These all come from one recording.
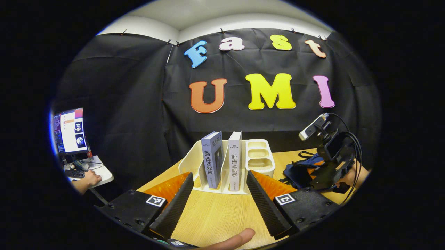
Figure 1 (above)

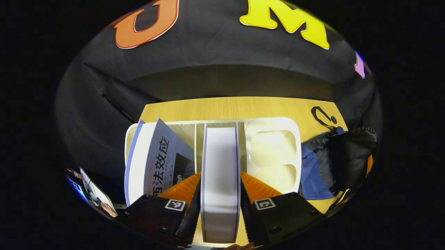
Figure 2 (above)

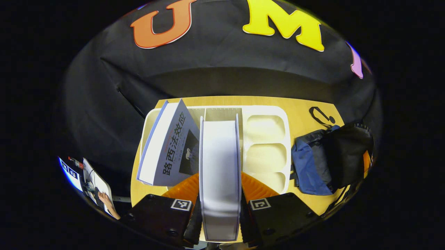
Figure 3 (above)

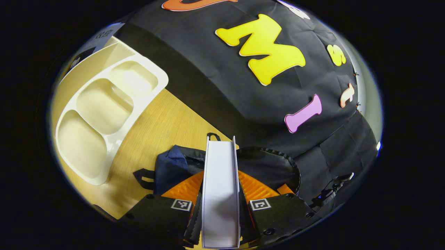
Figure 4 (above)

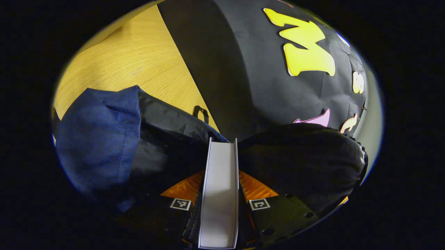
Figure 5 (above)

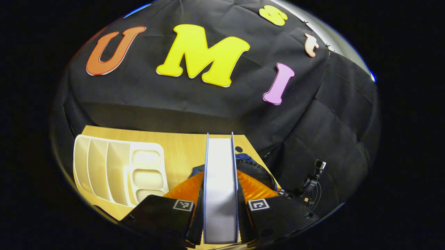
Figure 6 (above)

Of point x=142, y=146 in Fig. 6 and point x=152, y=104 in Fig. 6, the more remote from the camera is point x=152, y=104 in Fig. 6.
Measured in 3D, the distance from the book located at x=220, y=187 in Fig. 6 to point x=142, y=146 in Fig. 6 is 27.7 cm.
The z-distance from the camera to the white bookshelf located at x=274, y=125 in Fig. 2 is 17.5 cm.
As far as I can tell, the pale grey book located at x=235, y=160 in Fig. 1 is 34.1 cm from the camera.
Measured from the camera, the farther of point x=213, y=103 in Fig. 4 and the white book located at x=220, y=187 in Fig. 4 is point x=213, y=103 in Fig. 4.
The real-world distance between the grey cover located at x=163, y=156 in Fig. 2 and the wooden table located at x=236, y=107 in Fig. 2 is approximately 37.0 cm.
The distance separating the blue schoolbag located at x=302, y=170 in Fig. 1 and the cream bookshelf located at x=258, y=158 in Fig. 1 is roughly 21.8 cm.
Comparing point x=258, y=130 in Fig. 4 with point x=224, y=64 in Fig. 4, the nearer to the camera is point x=224, y=64 in Fig. 4.
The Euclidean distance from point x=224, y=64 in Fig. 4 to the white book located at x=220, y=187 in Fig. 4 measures 44.3 cm.
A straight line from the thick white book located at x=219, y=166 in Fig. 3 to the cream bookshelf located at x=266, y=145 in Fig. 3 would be 15.2 cm long.
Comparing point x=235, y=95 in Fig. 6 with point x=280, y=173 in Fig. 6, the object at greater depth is point x=280, y=173 in Fig. 6.
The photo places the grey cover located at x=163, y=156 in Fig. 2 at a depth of 12.9 cm.
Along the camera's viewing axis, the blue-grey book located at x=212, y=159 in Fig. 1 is 36.7 cm out.
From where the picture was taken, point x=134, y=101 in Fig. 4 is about 11.5 cm away.
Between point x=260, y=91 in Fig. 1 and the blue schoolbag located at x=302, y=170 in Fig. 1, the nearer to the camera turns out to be the blue schoolbag located at x=302, y=170 in Fig. 1.
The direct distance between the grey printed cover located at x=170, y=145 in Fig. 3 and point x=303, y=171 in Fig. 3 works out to 41.1 cm.
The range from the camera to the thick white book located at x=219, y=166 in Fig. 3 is 9.8 cm.
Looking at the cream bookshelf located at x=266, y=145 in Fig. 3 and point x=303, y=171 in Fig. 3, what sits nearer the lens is the cream bookshelf located at x=266, y=145 in Fig. 3.
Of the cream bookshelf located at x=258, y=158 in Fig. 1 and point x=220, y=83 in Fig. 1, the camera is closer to the cream bookshelf located at x=258, y=158 in Fig. 1.
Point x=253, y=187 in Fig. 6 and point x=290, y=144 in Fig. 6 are 83.5 cm apart.
